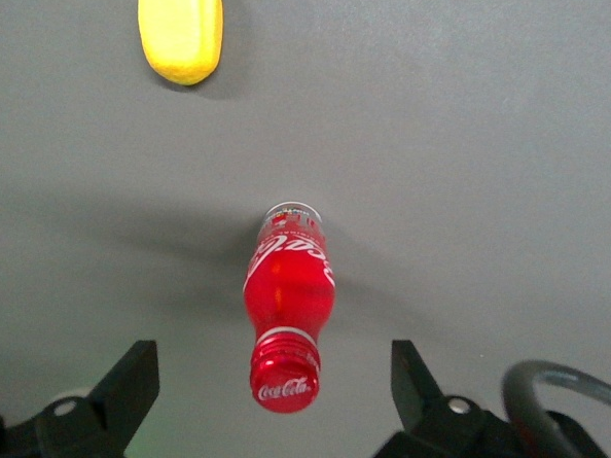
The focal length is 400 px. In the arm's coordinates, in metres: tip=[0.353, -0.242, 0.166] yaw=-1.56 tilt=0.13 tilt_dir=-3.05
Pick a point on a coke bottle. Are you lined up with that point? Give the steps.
Coke bottle: pixel (291, 287)
Where the gripper would land: (269, 347)
Offset right in the image ~ 0.009 m
Offset up in the image ~ 0.010 m
Image right, in the arm's axes = (cos(yaw), sin(yaw)) = (cos(-1.56), sin(-1.56)) = (0.011, -1.000)
Image up, in the arm's axes = (-sin(yaw), cos(yaw)) = (1.000, 0.011)
Move = offset right * image right + offset up * image up = 0.009 * (0.011, -1.000) + 0.010 * (1.000, 0.011) = (0.010, -0.009) m
Target = tip + move = (0.353, -0.242) + (0.010, -0.009) = (0.363, -0.251) m
Distance to move = sqrt(0.010**2 + (-0.009)**2) = 0.013 m
Lined up (within 0.02 m)? 0.013 < 0.02, so yes
